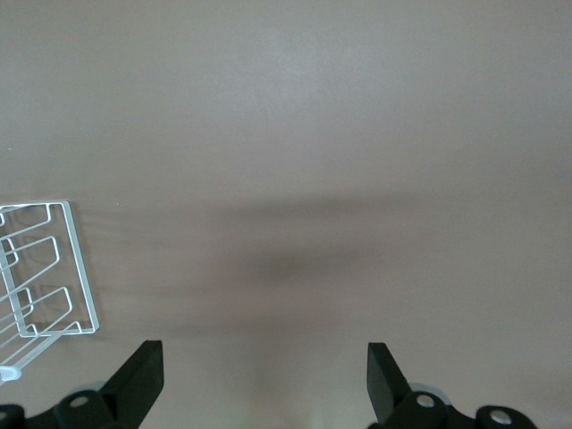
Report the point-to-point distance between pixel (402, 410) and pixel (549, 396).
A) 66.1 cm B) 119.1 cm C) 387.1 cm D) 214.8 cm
A
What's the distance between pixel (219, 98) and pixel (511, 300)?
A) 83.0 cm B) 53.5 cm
B
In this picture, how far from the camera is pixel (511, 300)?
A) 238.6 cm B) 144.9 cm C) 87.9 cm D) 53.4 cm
D
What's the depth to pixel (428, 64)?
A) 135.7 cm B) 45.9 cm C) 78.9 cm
B
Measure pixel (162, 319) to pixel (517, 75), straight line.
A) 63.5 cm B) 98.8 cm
A
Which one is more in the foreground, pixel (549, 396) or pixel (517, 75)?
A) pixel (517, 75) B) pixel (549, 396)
A
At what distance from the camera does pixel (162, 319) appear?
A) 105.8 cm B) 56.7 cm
B
